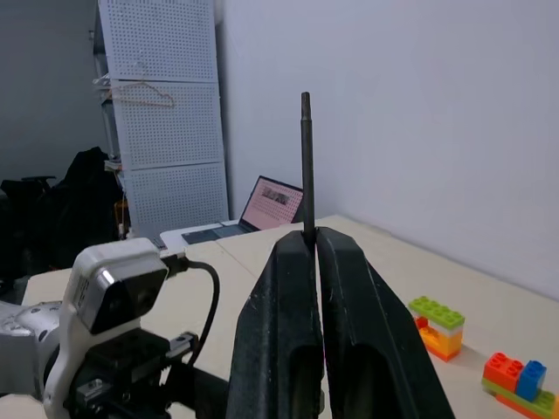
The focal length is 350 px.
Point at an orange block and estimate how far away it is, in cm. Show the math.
Pixel: (501, 370)
Edges: (497, 384), (509, 359)
Apparent span = sqrt((509 - 497)^2 + (384 - 359)^2) = 28 px
True span: about 3.1 cm
Depth = focal length * true span / apparent span = 350 * 3.1 / 28 = 38.8 cm
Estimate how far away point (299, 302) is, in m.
0.064
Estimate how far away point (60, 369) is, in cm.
18.9
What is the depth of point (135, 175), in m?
1.335
